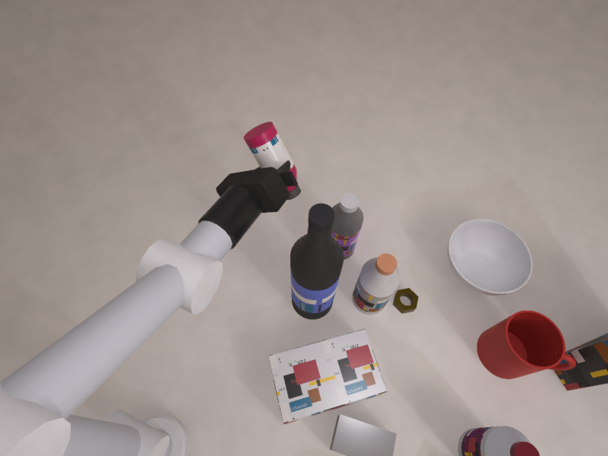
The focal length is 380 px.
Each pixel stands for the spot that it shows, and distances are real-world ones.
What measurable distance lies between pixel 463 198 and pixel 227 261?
51.2cm

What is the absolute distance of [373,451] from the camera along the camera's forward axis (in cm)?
54.9

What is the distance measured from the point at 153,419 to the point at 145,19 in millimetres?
1062

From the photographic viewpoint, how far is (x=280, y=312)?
687mm

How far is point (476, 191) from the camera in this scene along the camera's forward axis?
824 millimetres

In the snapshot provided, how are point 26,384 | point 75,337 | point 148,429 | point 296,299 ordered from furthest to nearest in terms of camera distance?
point 296,299
point 148,429
point 75,337
point 26,384

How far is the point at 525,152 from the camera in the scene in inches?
34.64

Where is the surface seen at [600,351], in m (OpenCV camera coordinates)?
(0.422, 0.176, 0.544)

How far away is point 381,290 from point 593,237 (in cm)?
51.0

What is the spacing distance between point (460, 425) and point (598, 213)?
0.54m

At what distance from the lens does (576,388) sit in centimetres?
60.9

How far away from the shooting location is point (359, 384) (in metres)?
0.58

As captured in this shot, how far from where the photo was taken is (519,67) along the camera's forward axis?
102.5 centimetres

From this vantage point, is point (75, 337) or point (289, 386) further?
point (289, 386)

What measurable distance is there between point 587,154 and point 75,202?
114.0 centimetres

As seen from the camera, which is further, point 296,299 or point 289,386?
point 296,299

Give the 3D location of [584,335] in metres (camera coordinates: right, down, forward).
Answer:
(0.497, 0.191, 0.676)

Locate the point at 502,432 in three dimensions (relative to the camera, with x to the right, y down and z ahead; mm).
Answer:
(264, 271, 506)

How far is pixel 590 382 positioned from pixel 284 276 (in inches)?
20.19

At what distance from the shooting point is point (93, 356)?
11.87 inches

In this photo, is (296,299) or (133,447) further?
(296,299)

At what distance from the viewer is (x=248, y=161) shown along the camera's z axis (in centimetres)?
85.4

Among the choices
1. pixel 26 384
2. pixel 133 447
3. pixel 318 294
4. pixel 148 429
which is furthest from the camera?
pixel 318 294
